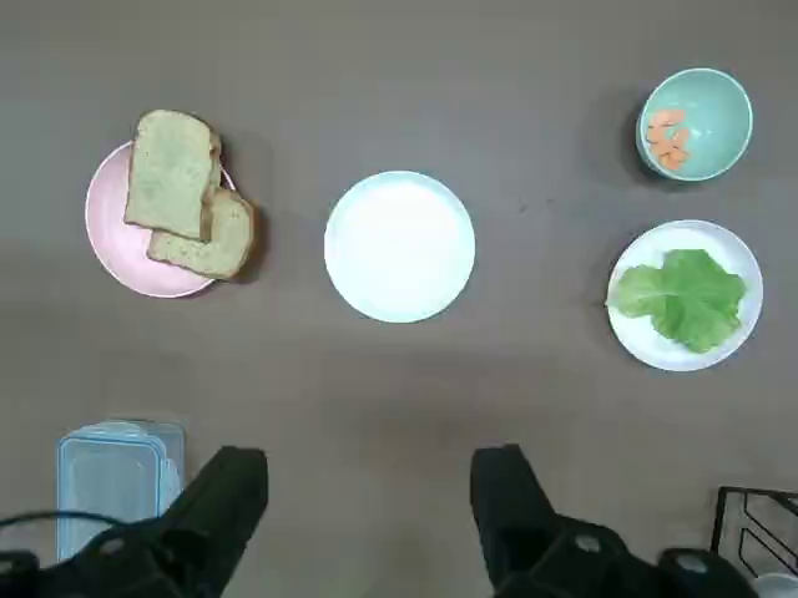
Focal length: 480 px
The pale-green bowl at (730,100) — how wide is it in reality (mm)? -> 126 mm.
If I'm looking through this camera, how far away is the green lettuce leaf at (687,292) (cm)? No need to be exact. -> 58 cm.
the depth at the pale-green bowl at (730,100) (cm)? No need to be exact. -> 54 cm.
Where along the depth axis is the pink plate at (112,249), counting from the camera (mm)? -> 615 mm.
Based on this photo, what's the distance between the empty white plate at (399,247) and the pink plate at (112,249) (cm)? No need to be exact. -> 37 cm.
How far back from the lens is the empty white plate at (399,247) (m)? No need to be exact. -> 0.60 m.
